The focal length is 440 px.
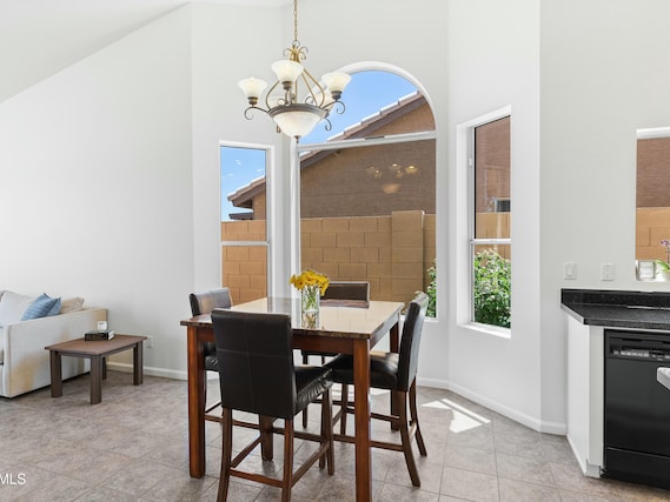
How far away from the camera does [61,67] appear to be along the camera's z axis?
4.70 m

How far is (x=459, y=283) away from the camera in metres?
3.92

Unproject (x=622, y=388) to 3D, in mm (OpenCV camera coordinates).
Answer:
(1550, 745, 2434)

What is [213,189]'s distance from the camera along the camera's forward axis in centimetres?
427

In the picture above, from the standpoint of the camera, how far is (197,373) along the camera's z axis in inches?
98.0

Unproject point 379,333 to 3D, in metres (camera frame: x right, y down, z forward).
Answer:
(0.24, 0.44, 2.34)

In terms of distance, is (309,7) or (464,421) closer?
(464,421)

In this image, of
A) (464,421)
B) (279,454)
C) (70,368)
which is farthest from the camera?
(70,368)

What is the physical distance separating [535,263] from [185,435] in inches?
107

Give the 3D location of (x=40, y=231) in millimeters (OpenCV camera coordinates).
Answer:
(-3391, -231, 4920)

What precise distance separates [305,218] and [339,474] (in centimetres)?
270

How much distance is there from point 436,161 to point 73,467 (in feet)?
11.8

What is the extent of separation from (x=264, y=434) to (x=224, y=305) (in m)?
1.02

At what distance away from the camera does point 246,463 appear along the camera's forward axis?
264 cm

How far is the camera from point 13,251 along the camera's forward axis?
510 cm

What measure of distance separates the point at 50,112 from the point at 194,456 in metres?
4.36

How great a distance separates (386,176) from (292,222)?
1.07 meters

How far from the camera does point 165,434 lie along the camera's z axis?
3.03 metres

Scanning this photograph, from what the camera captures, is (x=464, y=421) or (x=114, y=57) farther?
(x=114, y=57)

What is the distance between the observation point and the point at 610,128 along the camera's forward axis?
293 cm

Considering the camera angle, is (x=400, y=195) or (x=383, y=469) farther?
(x=400, y=195)

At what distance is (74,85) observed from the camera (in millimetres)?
4688

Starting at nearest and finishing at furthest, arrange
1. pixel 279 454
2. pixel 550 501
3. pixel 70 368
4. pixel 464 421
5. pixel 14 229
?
pixel 550 501 < pixel 279 454 < pixel 464 421 < pixel 70 368 < pixel 14 229
